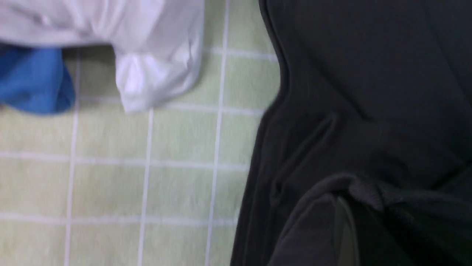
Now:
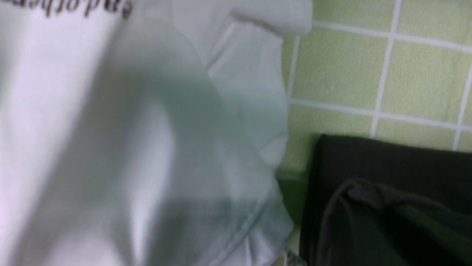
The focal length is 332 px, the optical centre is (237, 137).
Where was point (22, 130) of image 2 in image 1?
out of view
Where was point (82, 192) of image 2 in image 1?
out of view
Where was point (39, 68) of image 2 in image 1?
out of view
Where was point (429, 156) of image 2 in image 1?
out of view
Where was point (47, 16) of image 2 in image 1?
out of view
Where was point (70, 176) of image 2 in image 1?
out of view
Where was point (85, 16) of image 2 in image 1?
out of view
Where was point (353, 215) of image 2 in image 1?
on the gripper
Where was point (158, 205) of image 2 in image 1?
out of view
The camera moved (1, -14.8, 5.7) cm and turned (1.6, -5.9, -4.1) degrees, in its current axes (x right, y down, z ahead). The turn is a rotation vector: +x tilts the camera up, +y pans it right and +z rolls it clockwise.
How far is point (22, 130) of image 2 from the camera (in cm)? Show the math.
Match in image 1: out of view, so can't triangulate
Estimated depth ≈ 6.1 cm
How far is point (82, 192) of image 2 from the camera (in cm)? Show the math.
Match in image 1: out of view, so can't triangulate
Estimated depth ≈ 7.1 cm
